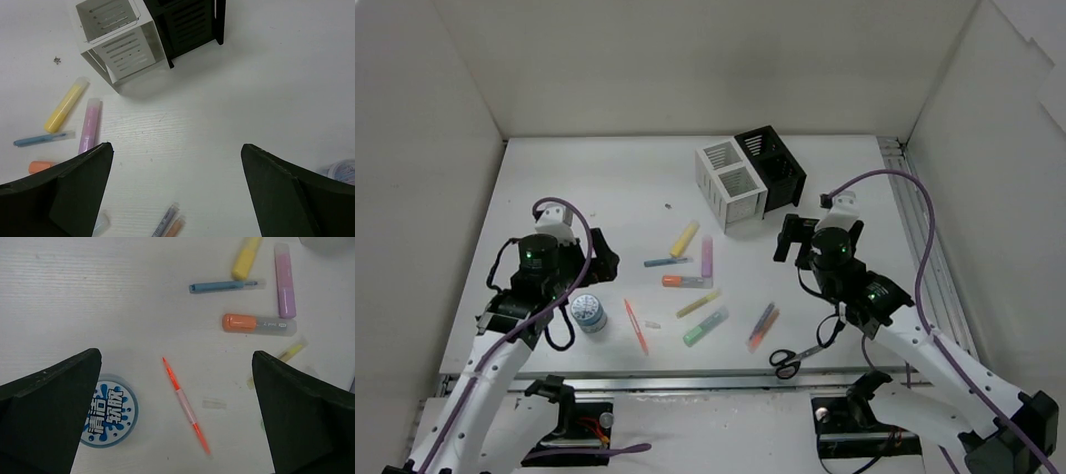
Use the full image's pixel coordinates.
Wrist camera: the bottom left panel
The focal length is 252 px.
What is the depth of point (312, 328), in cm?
39.5
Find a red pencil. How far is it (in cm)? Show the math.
Pixel: (185, 404)
Edge pixels: (162, 359), (210, 454)
Apparent span = √((210 - 162)² + (454 - 359)²) = 106 px
Actual span ≈ 13.9 cm
Depth = focal length × actual span / apparent span = 252 × 13.9 / 106 = 33.0 cm
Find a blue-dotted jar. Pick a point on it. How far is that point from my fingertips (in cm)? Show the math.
Where the fingertips would meet: pixel (174, 354), depth ≈ 14.9 cm
Blue-dotted jar: pixel (110, 415), depth ≈ 23.3 cm
Ahead = object depth - fingertip depth = 23.3 - 14.9 = 8.4 cm
Right of the fingertips ≈ -6.4 cm
Down from the fingertips ≈ 6.7 cm
Total distance = √(ahead² + right² + down²) = √(8.4² + (-6.4)² + 6.7²) = 12.5 cm
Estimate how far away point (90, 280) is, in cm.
30.9
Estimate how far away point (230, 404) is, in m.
0.341
